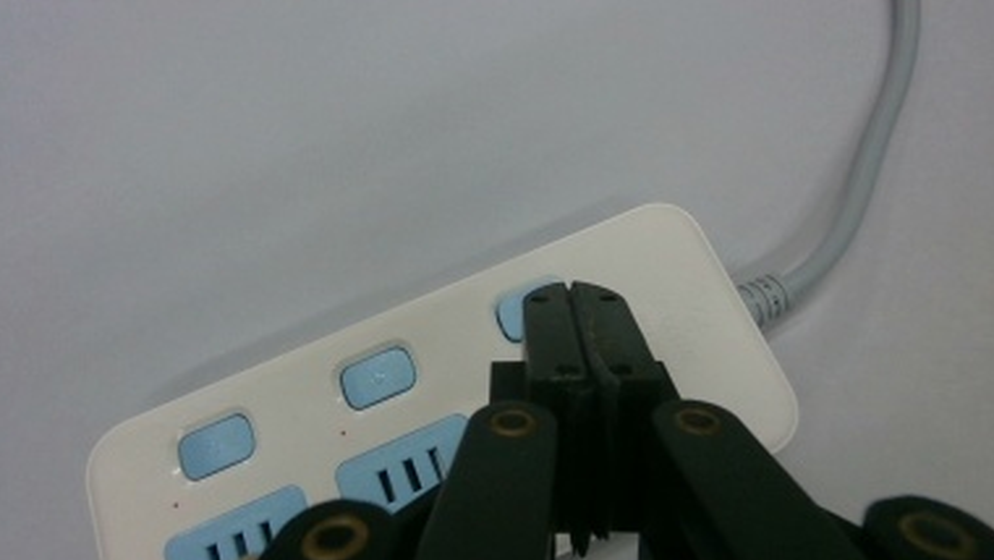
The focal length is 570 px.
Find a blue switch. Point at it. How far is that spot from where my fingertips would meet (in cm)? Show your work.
Where the fingertips would meet: pixel (571, 328), depth ~ 11.4 cm
Blue switch: pixel (215, 446), depth ~ 13.8 cm
Forward = object depth - fingertip depth = 13.8 - 11.4 = 2.4 cm
Right of the fingertips ~ -8.5 cm
Down from the fingertips ~ 3.0 cm
Straight-line distance = sqrt(forward**2 + right**2 + down**2) = sqrt(2.4**2 + (-8.5)**2 + 3.0**2) = 9.3 cm
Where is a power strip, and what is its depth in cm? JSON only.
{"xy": [336, 422], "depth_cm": 13.8}
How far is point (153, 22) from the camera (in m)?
0.21
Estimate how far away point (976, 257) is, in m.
0.18
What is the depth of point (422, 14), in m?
0.21
